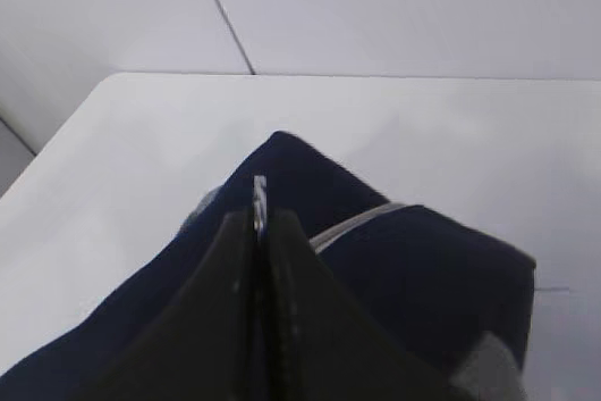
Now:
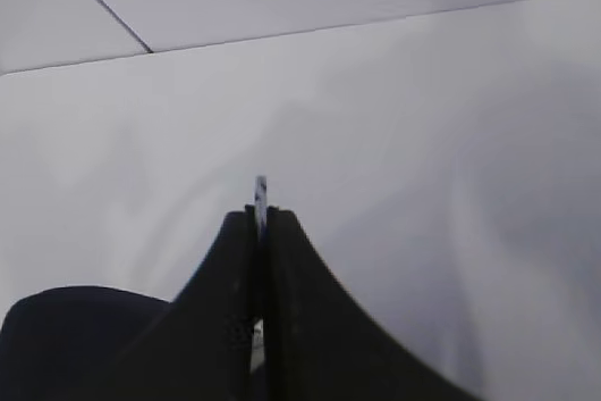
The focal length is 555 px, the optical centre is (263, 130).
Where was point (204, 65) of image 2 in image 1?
[301, 90]
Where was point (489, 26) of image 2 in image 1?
[563, 96]
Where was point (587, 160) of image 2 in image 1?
out of view
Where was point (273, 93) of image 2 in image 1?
[361, 121]
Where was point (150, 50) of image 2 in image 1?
[253, 72]
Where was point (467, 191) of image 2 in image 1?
[526, 222]
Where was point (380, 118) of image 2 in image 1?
[455, 154]
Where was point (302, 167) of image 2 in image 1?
[378, 183]
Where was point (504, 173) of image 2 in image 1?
[560, 212]
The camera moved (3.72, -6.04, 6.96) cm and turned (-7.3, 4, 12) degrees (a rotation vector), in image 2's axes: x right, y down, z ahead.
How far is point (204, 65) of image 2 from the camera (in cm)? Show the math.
Same point in image 1: (301, 90)
Lens distortion: small
Corrected for the turn = (301, 90) rotated by (7.3, -4, -12) degrees = (246, 15)
Parallax in y = 15 − 65 = -50 px
Pixels from centre = 15 − 130 = -115 px
Depth = (focal length × move down − pixels from centre × move ahead) / parallax = (555 × (-6.04) − (-115) × 6.96) / (-50) = (-3352.2 − (-800.4)) / (-50) = -2551.8 / (-50) = 51.0 cm
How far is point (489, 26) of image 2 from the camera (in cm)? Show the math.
Same point in image 1: (563, 96)
Lens distortion: small
Corrected for the turn = (563, 96) rotated by (7.3, -4, -12) degrees = (500, -31)
Parallax in y = -31 − 26 = -57 px
Pixels from centre = -31 − 130 = -161 px
Depth = (focal length × move down − pixels from centre × move ahead) / parallax = (555 × (-6.04) − (-161) × 6.96) / (-57) = (-3352.2 − (-1120.56)) / (-57) = -2231.64 / (-57) = 39.2 cm
